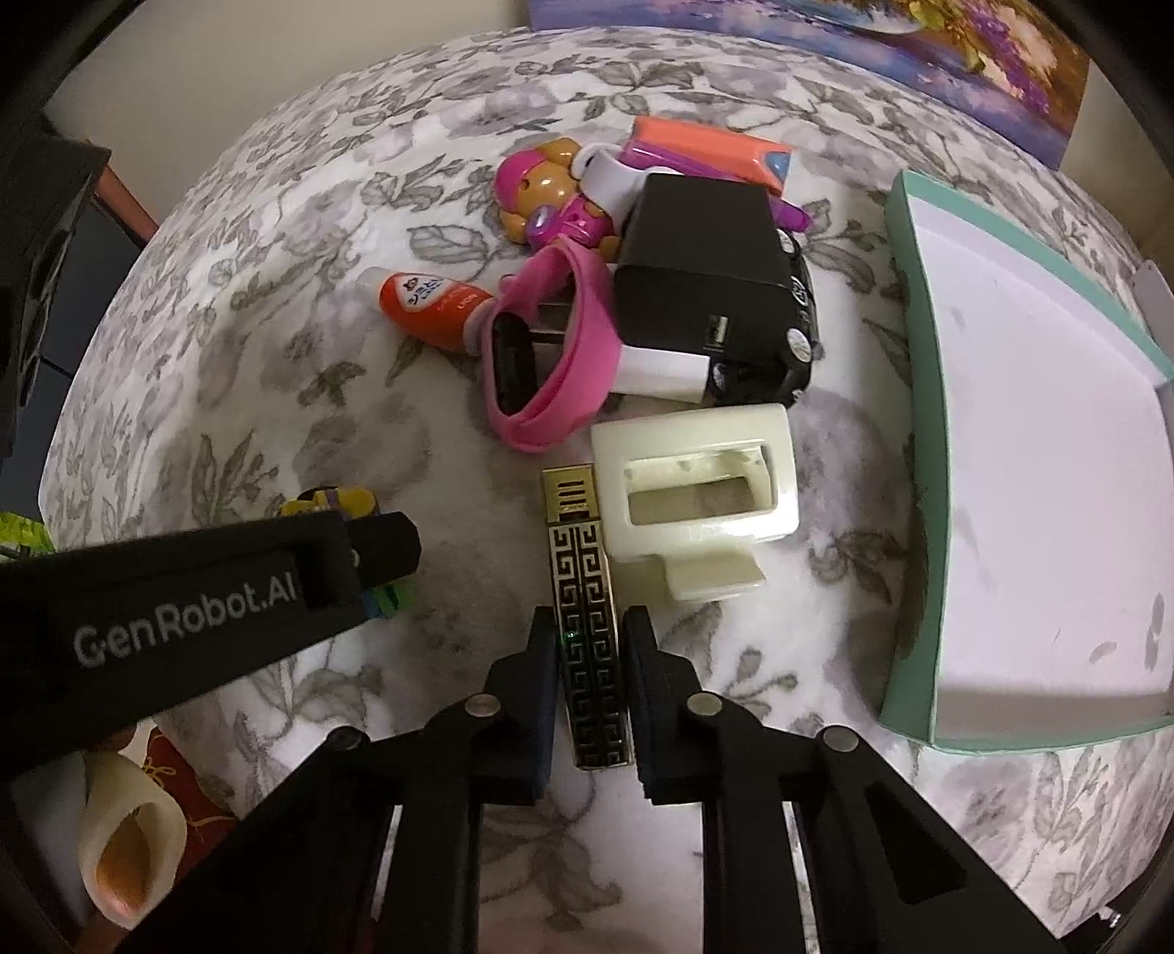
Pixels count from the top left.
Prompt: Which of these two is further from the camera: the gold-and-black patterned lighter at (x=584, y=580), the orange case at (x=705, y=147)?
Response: The orange case

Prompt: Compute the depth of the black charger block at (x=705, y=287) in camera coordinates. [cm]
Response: 9.1 centimetres

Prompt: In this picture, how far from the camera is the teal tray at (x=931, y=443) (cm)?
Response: 10.5 centimetres

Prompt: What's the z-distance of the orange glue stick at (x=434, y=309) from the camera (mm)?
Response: 140 millimetres

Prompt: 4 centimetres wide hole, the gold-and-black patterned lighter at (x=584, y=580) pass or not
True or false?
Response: True

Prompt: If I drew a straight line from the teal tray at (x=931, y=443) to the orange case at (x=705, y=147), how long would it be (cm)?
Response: 13.9 centimetres

